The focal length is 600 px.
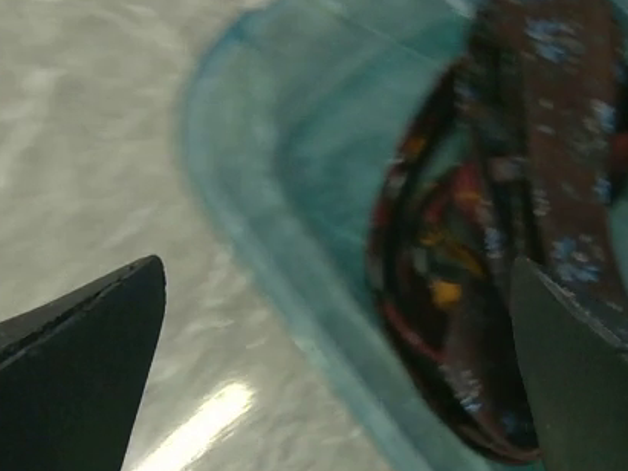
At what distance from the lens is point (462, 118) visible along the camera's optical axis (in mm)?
343

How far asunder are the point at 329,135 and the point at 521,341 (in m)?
0.282

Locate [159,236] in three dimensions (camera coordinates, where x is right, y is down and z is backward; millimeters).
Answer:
(-103, 0, -411)

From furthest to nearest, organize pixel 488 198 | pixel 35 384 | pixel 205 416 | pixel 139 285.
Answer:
pixel 205 416 > pixel 488 198 > pixel 139 285 > pixel 35 384

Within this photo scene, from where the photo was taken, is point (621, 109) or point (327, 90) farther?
point (327, 90)

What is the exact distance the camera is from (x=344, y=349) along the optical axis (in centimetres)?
30.6

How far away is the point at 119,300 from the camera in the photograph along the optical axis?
125mm

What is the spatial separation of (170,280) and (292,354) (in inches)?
3.73

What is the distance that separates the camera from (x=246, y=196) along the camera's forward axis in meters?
0.357

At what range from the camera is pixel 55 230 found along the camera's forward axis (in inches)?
16.71

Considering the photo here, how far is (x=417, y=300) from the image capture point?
0.340 metres

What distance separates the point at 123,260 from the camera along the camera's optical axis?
412 millimetres

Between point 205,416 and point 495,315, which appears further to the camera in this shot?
point 205,416

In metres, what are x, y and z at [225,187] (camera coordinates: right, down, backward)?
(-0.047, -0.026, -0.327)

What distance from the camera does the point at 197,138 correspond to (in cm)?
32.9

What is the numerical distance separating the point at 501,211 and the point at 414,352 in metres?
0.090

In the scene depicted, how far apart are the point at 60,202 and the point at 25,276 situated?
0.054 m

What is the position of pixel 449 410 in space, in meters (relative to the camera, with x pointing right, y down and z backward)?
(0.072, 0.092, -0.316)

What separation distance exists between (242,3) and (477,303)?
0.888 feet

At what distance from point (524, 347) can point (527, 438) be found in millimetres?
184

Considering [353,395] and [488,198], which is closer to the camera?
[353,395]

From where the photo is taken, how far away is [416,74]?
40.0 centimetres

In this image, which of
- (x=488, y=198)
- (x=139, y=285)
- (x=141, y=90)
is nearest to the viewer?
(x=139, y=285)
